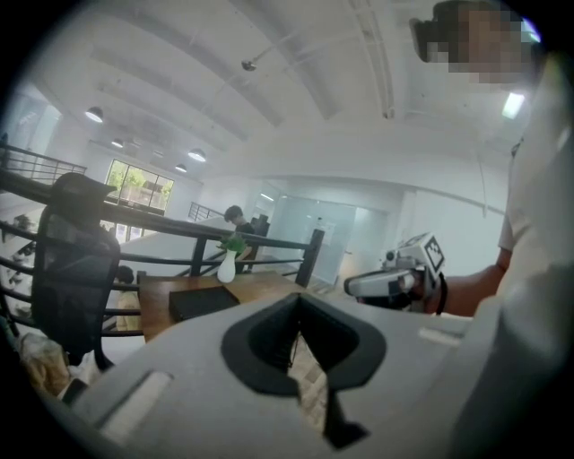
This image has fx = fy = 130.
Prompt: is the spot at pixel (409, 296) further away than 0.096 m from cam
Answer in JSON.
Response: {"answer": true}

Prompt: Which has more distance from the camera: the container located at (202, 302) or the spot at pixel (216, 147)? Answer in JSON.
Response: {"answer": "spot at pixel (216, 147)"}

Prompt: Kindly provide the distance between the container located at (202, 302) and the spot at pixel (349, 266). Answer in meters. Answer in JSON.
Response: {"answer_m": 3.88}

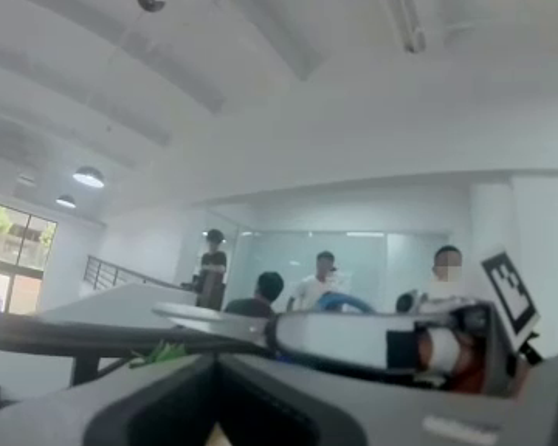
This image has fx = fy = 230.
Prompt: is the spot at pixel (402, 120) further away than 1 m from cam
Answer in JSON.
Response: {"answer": true}

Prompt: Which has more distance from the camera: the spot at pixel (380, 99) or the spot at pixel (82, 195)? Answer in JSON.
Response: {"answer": "spot at pixel (82, 195)"}

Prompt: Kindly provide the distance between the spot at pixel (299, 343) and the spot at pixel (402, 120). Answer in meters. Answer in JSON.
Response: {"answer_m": 2.28}

